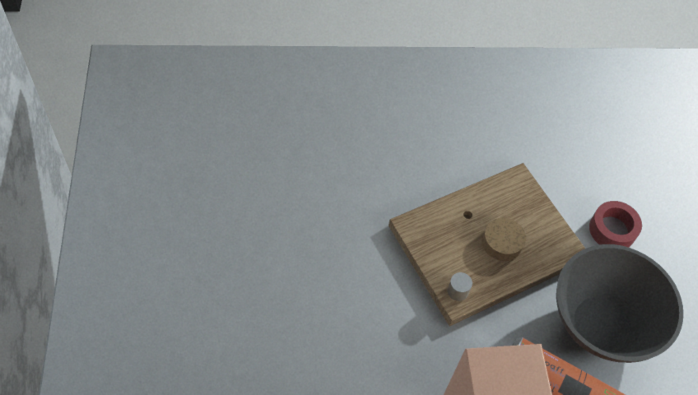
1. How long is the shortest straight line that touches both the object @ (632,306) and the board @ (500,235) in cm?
2.2
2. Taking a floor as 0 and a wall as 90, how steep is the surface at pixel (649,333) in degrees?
58
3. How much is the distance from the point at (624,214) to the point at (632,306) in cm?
10.4
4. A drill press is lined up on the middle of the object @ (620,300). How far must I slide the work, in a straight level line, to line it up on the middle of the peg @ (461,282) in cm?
14.2
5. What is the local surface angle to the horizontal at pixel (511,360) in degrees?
0
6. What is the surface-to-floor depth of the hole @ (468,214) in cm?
0.8
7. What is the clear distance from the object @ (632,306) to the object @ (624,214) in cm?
3.9
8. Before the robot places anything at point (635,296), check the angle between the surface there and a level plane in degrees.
57
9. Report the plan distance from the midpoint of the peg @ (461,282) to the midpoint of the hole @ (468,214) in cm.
8.7
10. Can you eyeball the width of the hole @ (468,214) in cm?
0.9
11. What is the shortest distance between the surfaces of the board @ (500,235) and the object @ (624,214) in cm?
2.2
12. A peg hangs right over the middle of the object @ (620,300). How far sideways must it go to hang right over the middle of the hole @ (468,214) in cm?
16.6
